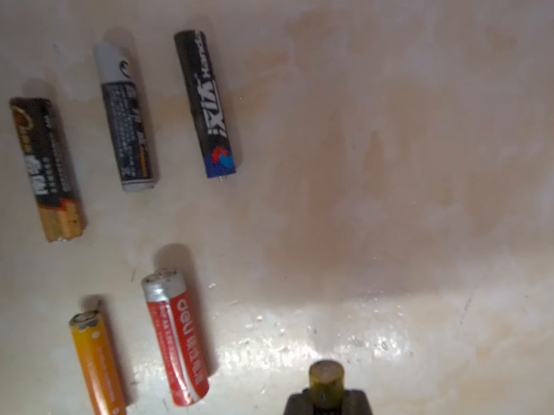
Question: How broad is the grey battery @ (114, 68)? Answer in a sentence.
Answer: That'd be about 1.1 centimetres.

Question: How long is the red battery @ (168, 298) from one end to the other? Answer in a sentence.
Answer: It's about 5.0 centimetres long.

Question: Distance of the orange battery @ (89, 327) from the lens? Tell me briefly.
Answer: About 11.8 centimetres from the camera.

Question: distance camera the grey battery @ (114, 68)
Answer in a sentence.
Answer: I'd estimate 10.0 centimetres.

